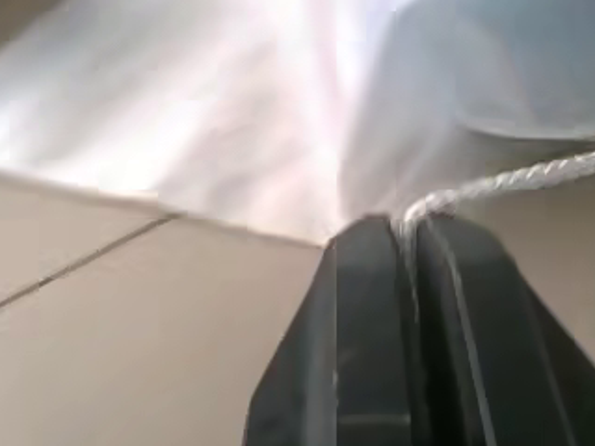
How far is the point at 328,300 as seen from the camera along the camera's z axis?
7.2 centimetres

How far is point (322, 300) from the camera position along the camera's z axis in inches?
2.87

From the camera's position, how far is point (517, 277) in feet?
0.238

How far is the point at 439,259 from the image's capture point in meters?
0.077

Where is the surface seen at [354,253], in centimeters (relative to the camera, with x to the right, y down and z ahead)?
(0.6, 0.3, 7.9)

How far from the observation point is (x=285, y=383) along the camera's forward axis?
65 millimetres

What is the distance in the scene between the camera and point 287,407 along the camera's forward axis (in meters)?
0.063

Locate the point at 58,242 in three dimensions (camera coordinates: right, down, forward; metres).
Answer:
(-0.048, 0.004, 0.150)

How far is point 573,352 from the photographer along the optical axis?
6.6 cm

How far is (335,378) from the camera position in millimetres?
63

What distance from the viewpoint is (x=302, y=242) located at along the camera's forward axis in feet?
0.444
